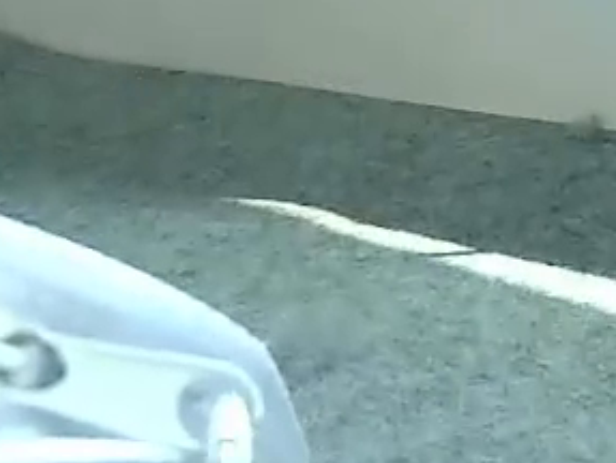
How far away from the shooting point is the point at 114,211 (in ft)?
1.51

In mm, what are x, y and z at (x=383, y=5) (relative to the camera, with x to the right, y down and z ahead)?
(36, -107, 477)

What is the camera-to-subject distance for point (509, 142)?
450 mm

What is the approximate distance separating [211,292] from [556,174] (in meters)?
0.16

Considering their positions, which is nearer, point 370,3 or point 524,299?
point 524,299

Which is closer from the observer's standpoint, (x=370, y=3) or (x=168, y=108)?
(x=370, y=3)

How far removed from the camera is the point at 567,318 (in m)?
0.34

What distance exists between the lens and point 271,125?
0.51 m

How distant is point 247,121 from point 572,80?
166 millimetres

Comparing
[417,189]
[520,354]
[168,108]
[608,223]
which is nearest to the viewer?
[520,354]

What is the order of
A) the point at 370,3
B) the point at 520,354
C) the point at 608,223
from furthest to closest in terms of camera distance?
1. the point at 370,3
2. the point at 608,223
3. the point at 520,354

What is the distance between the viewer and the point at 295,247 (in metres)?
0.41

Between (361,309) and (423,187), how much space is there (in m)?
0.09

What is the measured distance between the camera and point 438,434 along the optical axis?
29.7 cm

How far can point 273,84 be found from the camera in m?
0.55

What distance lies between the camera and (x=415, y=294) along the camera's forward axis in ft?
1.19

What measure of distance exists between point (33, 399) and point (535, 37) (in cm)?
37.1

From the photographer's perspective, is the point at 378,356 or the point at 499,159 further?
the point at 499,159

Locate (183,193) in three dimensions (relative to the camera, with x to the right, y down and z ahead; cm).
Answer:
(-5.9, -1.8, 46.2)

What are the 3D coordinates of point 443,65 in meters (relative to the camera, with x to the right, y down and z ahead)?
(0.065, -0.079, 0.476)

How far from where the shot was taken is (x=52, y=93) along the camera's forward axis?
0.60 meters

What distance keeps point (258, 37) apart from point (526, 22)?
0.516 ft

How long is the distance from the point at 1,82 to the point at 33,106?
2.14 inches
